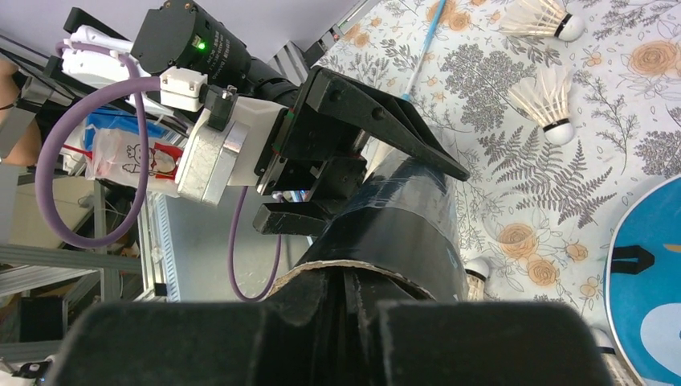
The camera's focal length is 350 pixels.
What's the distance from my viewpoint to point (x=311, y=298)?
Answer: The camera sees point (x=311, y=298) at a depth of 7.7cm.
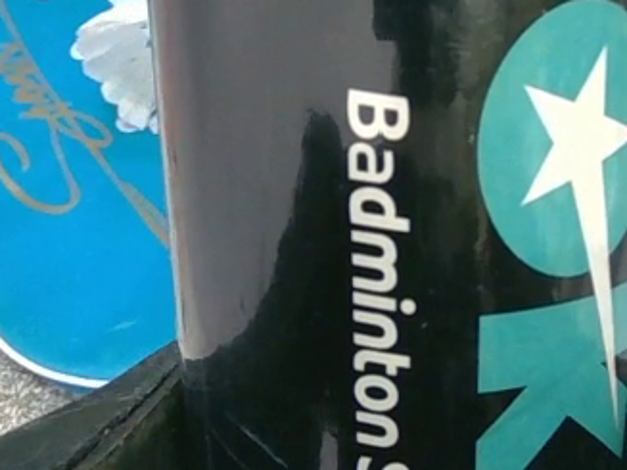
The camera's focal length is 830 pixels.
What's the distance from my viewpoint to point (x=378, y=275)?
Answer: The camera sees point (x=378, y=275) at a depth of 8.1cm.
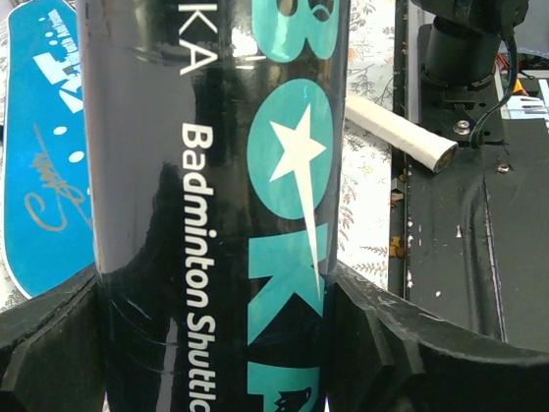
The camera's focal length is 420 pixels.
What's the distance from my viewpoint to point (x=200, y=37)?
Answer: The camera sees point (x=200, y=37) at a depth of 7.2cm.
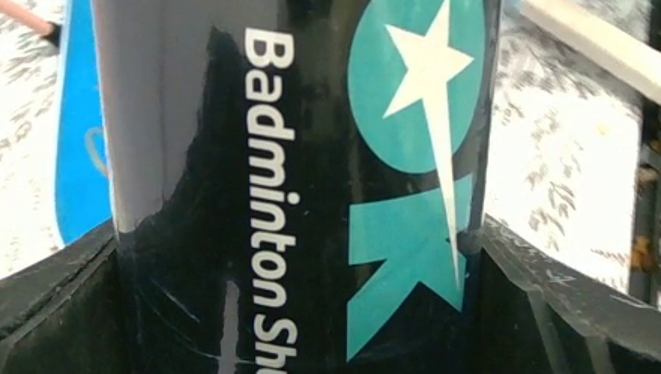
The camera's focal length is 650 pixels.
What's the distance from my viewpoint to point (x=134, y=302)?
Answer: The camera sees point (x=134, y=302) at a depth of 10.4cm.
